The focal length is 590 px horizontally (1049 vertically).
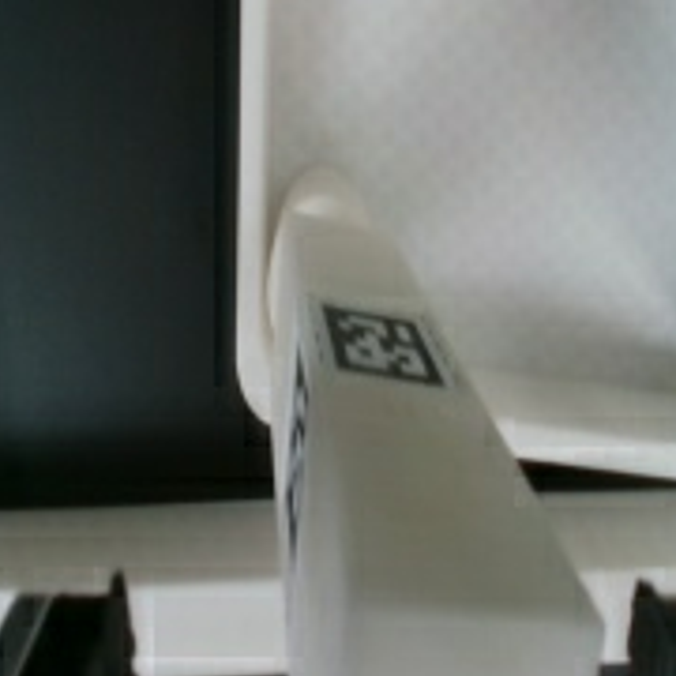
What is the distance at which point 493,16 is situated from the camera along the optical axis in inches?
7.45

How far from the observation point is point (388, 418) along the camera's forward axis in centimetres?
9.3

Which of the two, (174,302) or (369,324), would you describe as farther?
(174,302)

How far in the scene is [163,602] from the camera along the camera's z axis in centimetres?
19.3

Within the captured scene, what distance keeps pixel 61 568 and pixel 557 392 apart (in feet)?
0.563

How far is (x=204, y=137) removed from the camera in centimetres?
19.7

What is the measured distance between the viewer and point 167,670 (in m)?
0.198

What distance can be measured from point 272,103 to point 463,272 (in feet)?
0.239

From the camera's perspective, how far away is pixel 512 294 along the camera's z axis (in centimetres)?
20.7

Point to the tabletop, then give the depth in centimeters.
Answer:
[516, 95], 19.4 centimeters

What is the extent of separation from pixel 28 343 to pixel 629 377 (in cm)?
21.3

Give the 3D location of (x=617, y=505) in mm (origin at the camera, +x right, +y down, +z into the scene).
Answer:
(104, 35, 221)

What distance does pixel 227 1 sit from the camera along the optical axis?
0.189 m

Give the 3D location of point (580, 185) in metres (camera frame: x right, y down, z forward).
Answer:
(0.082, -0.029, 0.201)

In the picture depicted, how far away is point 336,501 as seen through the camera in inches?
3.01

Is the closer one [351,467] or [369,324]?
[351,467]

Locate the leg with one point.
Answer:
[422, 508]

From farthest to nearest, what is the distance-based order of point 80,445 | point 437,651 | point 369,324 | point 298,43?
1. point 80,445
2. point 298,43
3. point 369,324
4. point 437,651

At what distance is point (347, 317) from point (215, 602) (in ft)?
0.326
